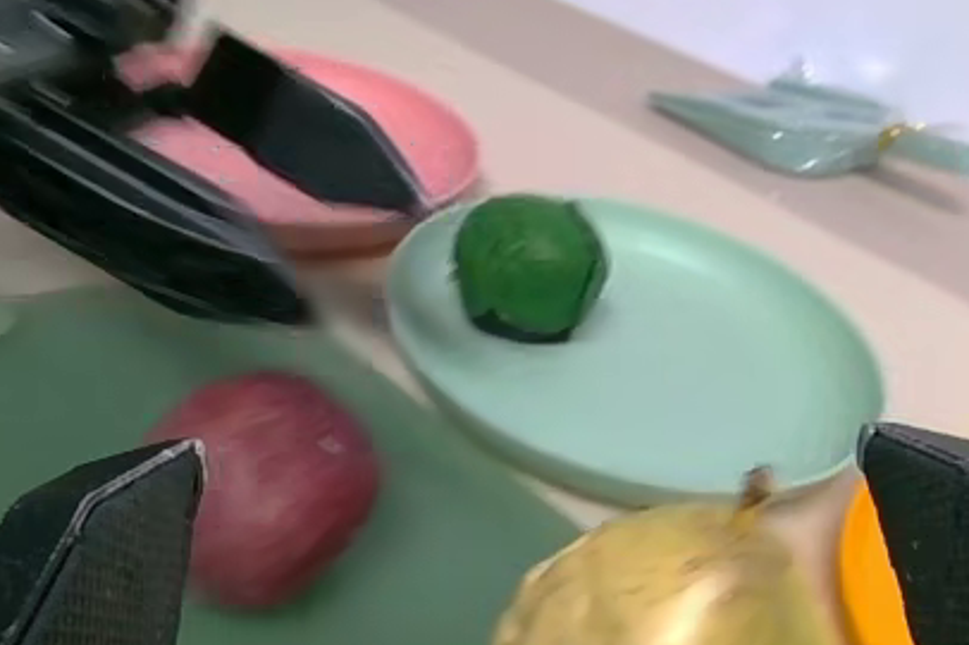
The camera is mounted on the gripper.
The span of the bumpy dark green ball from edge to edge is 5.9 centimetres.
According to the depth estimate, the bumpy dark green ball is 35.2 centimetres from the camera.
